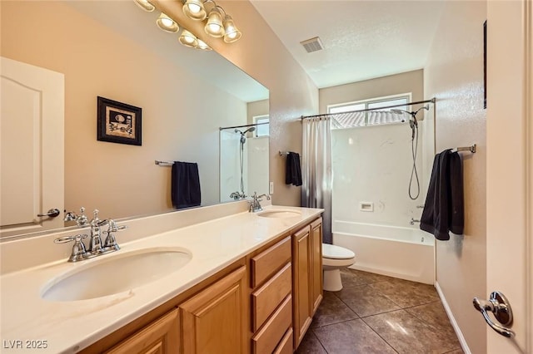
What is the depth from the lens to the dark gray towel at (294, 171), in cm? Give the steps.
Edges: (293, 151), (293, 185)
Physical size across the view ≈ 39.5 cm
Apparent size = 185 − 151 = 34 px
Focal length ≈ 220 px
Distance from the camera = focal length × physical size ÷ apparent size = 220 × 39.5 ÷ 34 = 255.6 cm
